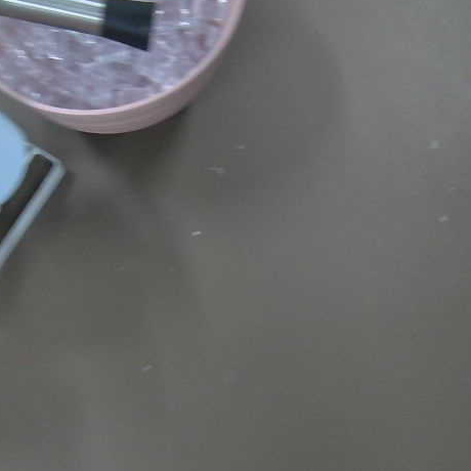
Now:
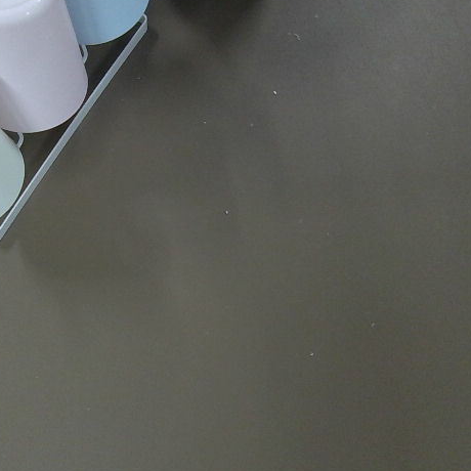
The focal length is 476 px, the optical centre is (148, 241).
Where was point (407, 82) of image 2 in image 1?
[343, 213]
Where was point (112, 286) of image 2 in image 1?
[22, 452]
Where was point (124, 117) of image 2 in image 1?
[40, 265]
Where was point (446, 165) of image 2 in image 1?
[393, 308]
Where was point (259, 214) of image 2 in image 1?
[180, 369]
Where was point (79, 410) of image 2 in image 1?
out of view
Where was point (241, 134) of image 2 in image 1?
[160, 280]
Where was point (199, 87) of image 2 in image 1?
[117, 230]
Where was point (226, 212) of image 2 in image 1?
[144, 367]
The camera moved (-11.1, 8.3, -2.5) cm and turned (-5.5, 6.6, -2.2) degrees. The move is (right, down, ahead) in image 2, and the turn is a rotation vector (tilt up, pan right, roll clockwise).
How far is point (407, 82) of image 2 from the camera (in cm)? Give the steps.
Match in image 1: (343, 213)
Lens distortion: small
Corrected for the turn = (343, 213) rotated by (5.5, -6.6, 2.2) degrees = (285, 175)
Shift in x = 285 - 407 = -122 px
Pixels from centre = 285 - 148 = 137 px
Depth = (focal length × move right - pixels from centre × move ahead) / shift = (476 × (-11.1) - 137 × (-2.5)) / (-122) = (-5283.6 - (-342.5)) / (-122) = -4941.1 / (-122) = 40.5 cm
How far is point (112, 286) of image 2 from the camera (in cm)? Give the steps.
Match in image 1: (22, 452)
Lens distortion: small
Corrected for the turn = (22, 452) rotated by (5.5, -6.6, 2.2) degrees = (-40, 400)
Shift in x = -40 - 112 = -152 px
Pixels from centre = -40 - 148 = -188 px
Depth = (focal length × move right - pixels from centre × move ahead) / shift = (476 × (-11.1) - (-188) × (-2.5)) / (-152) = (-5283.6 - 470) / (-152) = -5753.6 / (-152) = 37.9 cm
